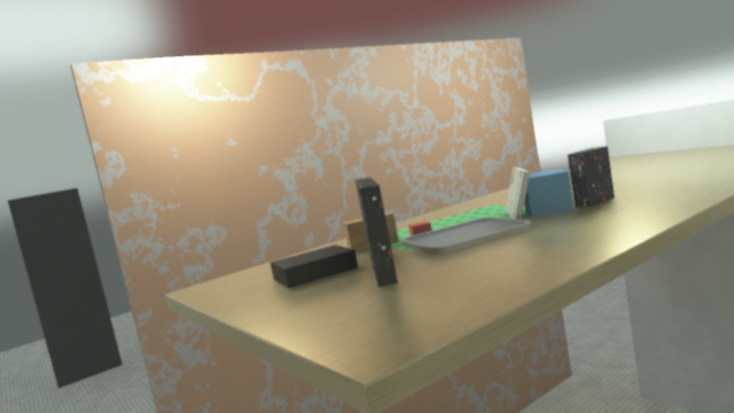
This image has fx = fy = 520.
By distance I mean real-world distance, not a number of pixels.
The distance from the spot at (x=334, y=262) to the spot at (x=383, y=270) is 5.8 in.
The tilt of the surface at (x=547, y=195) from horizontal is 90°.
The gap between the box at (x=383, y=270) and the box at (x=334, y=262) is 0.9 in.
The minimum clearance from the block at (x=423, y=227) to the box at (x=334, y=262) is 6.6 in.
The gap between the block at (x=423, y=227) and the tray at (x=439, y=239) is 0.6 in.
